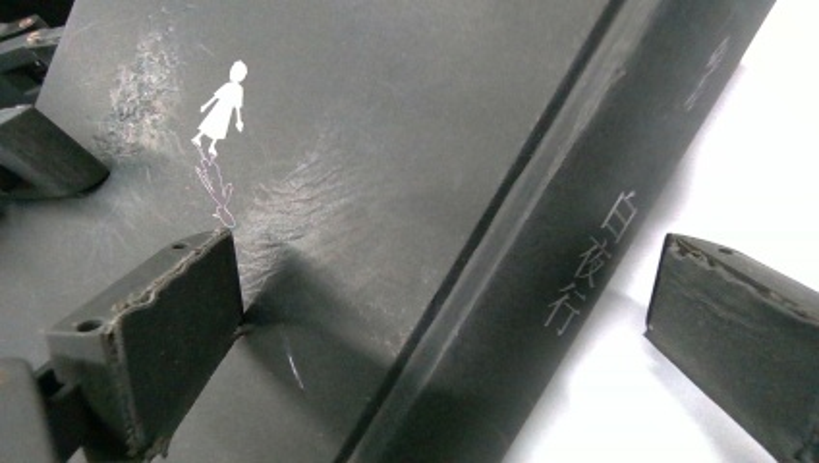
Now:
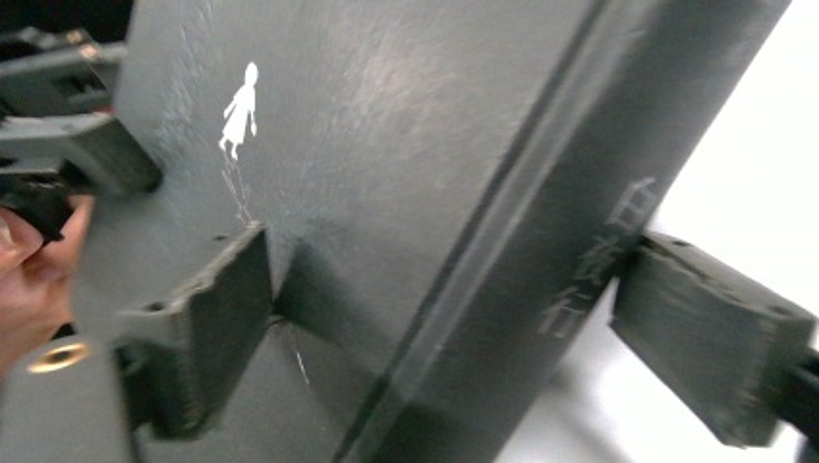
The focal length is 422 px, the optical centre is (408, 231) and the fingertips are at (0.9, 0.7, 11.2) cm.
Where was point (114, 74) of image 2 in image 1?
[50, 61]
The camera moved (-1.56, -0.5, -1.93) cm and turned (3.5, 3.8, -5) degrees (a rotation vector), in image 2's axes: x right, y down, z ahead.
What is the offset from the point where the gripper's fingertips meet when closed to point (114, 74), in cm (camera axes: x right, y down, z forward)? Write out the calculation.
In image 1: (50, 61)
Lens distortion: small
With the camera's turn undone = (50, 61) rotated by (-3.5, -3.8, 5) degrees = (25, 49)
Disparity in x = 25 − 114 = -89 px
Pixels from centre = 25 − 408 = -383 px
Depth = (focal length × move right − pixels from centre × move ahead) ÷ disparity = (422 × (-1.56) − (-383) × (-1.93)) ÷ (-89) = (-658.32 − 739.19) ÷ (-89) = -1397.51 ÷ (-89) = 15.7 cm
Right of the camera ≈ -11.1 cm
Down from the camera ≈ -5.9 cm
From the fingertips = (right, down, depth) − fingertips = (-11.1, -5.9, 15.7) − (0.9, 0.7, 11.2) = (-12.0, -6.6, 4.5) cm
Between the fingers? no
